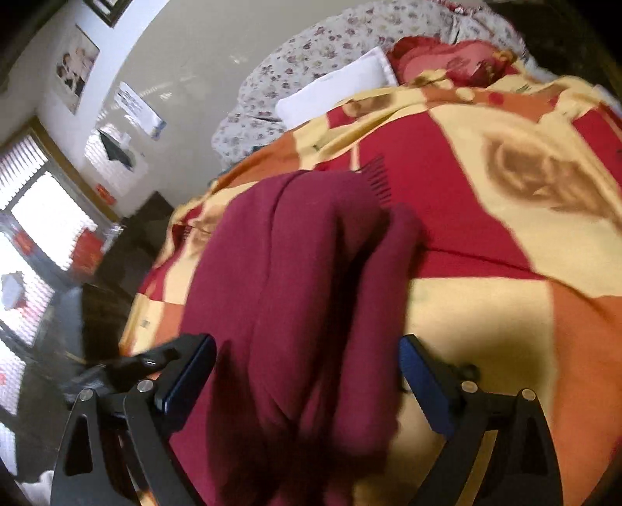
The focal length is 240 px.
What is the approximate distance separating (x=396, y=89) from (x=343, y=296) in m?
0.400

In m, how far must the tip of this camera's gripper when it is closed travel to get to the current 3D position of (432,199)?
0.159

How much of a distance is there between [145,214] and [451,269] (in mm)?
1938

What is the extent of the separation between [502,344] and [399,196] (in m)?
0.161

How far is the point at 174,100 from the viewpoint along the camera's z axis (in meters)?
0.973

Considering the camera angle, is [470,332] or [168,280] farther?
[168,280]

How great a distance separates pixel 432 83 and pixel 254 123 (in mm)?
644

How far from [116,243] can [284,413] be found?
1.784 metres

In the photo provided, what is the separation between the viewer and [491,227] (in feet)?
0.410

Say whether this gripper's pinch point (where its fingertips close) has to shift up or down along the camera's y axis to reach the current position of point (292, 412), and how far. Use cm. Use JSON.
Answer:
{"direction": "down", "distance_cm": 2.8}

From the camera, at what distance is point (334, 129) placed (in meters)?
0.356

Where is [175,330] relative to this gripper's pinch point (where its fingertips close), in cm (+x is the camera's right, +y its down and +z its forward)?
(-20.9, 6.1, 19.9)

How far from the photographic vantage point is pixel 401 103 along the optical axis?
0.283 m

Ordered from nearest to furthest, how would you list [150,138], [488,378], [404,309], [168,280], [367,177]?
[488,378] → [404,309] → [367,177] → [168,280] → [150,138]

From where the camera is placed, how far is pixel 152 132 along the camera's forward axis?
1.158 m

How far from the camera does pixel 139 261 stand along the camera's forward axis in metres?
2.020

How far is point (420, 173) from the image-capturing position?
0.673 ft

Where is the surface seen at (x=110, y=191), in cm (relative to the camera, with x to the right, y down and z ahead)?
(-188.9, -74.6, 163.8)

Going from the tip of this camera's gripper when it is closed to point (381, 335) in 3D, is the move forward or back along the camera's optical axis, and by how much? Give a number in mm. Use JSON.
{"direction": "back", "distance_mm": 20}

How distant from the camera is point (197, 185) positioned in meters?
1.475

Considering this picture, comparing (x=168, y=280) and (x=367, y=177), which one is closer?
(x=367, y=177)

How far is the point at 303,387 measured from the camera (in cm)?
9.6

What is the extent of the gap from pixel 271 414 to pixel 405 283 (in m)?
0.096

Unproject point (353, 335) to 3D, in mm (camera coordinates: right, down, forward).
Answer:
(23, 33, 113)

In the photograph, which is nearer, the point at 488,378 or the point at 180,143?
the point at 488,378

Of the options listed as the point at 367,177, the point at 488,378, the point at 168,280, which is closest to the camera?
the point at 488,378

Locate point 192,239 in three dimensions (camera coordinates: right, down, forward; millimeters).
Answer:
(-233, -59, 445)
